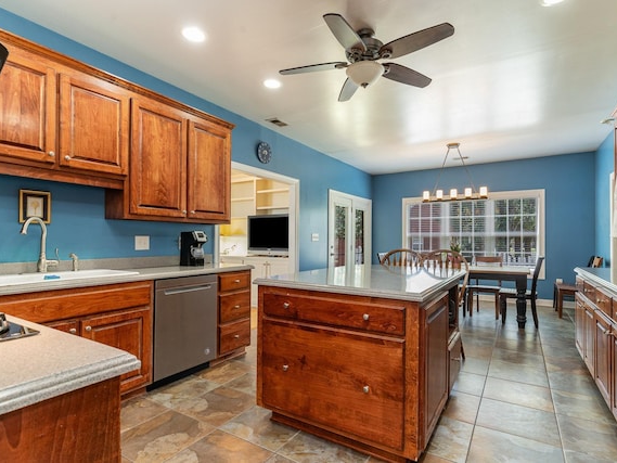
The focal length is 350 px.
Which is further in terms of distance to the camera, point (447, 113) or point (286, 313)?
point (447, 113)

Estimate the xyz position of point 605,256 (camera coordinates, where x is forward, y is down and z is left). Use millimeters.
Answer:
(4720, 346, -4129)

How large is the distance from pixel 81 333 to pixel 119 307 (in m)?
0.26

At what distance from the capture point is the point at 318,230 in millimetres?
5556

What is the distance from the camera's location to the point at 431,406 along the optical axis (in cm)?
179

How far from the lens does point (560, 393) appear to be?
249 centimetres

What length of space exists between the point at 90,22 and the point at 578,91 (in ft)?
13.7

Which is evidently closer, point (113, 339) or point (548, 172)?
point (113, 339)

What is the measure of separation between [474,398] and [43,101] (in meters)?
3.43

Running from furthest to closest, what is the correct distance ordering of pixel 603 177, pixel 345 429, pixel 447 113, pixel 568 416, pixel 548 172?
pixel 548 172
pixel 603 177
pixel 447 113
pixel 568 416
pixel 345 429

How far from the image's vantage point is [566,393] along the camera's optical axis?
2487mm

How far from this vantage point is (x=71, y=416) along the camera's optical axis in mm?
691

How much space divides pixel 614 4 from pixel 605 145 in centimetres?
356

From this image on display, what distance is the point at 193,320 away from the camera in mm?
2816

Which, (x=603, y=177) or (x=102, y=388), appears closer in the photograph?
(x=102, y=388)

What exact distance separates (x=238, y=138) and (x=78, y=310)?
253 centimetres

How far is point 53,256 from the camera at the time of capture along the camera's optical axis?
99.3 inches

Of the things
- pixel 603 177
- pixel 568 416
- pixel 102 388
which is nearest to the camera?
pixel 102 388

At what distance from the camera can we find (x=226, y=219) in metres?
3.45

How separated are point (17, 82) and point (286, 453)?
2.58m

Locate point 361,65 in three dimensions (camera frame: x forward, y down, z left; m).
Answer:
(2.28, -1.09, -0.35)

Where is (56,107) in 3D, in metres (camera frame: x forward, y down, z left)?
(2.26, -0.78, 1.59)

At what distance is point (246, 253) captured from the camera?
5.89m
